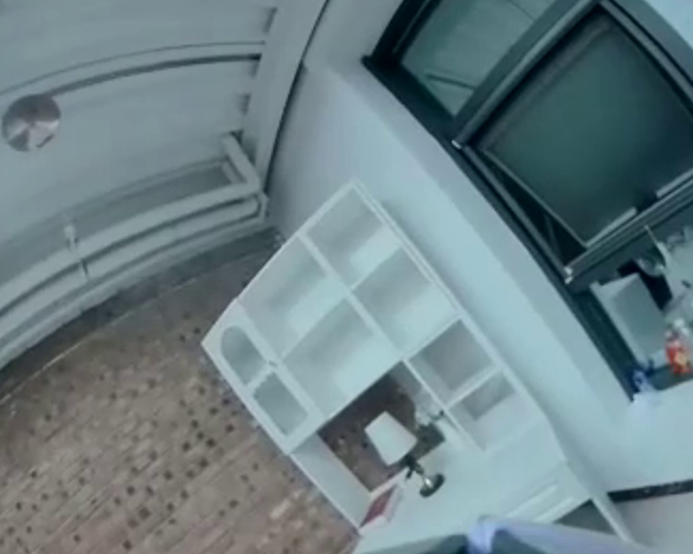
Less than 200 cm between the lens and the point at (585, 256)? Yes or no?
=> yes
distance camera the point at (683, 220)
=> Approximately 75.4 cm.
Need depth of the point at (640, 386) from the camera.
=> Roughly 97.4 cm.
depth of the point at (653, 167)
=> That's 93.1 cm.
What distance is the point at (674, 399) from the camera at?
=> Approximately 79.4 cm.
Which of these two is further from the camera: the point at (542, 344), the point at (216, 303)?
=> My answer is the point at (216, 303).
